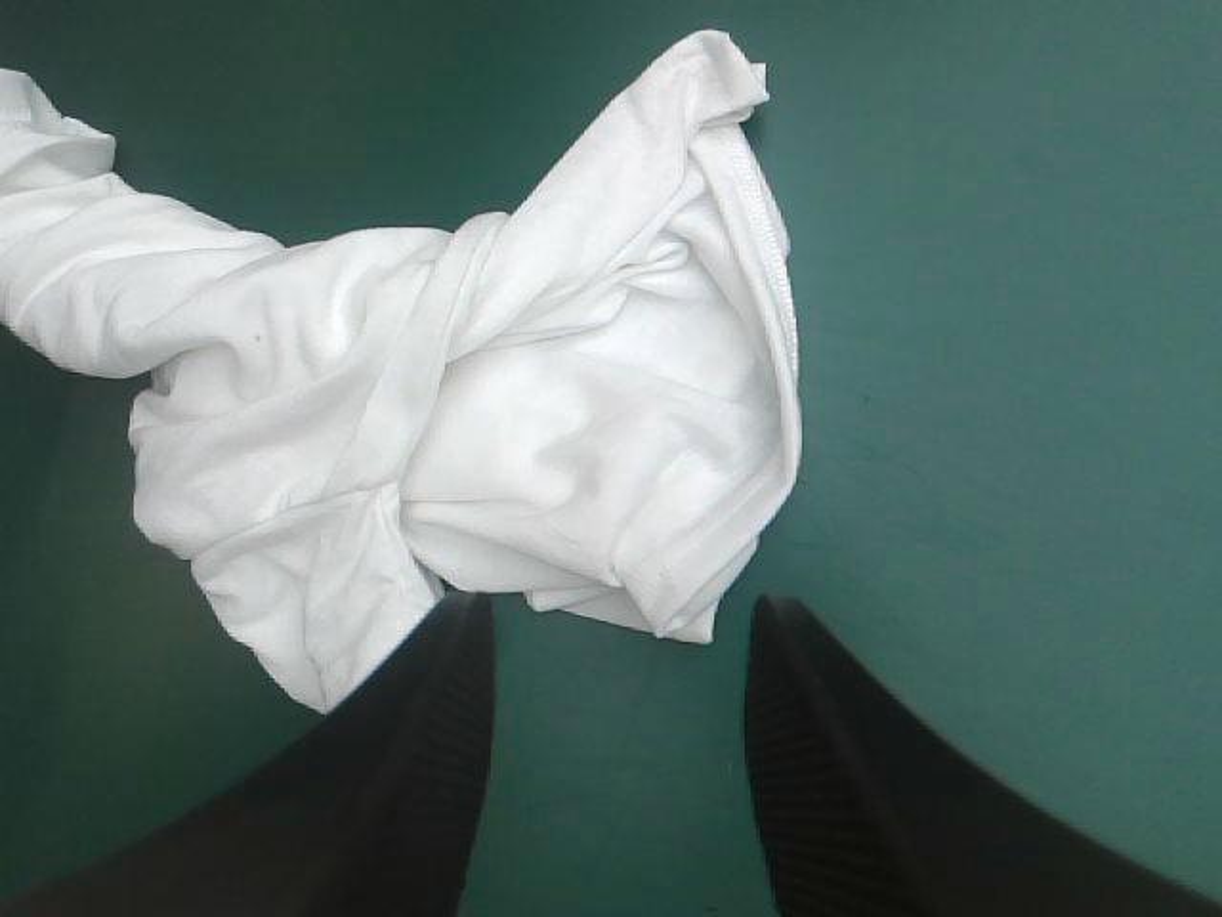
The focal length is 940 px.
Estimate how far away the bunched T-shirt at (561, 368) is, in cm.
35.4
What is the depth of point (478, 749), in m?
0.11
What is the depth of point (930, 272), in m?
0.34
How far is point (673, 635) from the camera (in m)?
0.32
